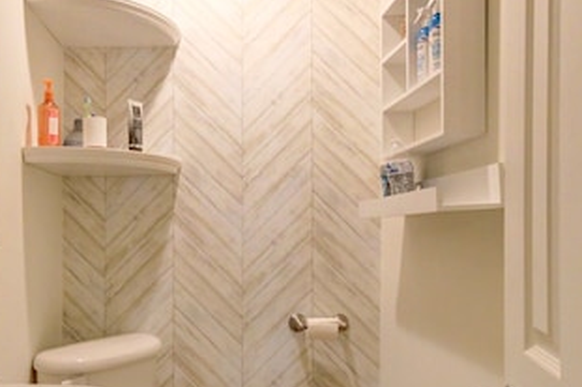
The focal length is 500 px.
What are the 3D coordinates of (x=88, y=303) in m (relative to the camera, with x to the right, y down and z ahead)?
(-0.77, 0.42, 1.77)

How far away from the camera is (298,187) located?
1930 mm

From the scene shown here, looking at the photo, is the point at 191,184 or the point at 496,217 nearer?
the point at 496,217

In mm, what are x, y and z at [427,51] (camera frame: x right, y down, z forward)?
(339, -362, 1441)

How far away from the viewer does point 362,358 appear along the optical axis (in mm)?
1894

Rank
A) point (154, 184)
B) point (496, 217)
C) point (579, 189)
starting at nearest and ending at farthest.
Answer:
point (579, 189)
point (496, 217)
point (154, 184)

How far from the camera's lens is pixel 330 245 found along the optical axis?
192 centimetres

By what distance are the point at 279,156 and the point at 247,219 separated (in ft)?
0.87

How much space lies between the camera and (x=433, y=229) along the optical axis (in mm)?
1545

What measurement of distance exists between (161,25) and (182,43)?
0.70 ft

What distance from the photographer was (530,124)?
0.82 meters

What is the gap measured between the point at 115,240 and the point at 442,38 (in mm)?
1244

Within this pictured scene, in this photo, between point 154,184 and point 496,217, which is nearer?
point 496,217

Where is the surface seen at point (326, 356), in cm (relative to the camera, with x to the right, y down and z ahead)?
(12, 62, 188)

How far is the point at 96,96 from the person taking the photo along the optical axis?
1862mm

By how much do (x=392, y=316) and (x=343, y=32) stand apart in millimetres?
1061

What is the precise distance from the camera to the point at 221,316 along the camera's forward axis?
183 cm

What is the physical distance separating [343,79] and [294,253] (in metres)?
0.67

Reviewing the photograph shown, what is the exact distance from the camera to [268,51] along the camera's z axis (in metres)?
1.97

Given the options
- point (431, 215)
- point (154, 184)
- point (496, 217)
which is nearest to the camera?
point (496, 217)

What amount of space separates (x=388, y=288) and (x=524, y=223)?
1.08 meters

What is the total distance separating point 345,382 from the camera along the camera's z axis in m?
1.88
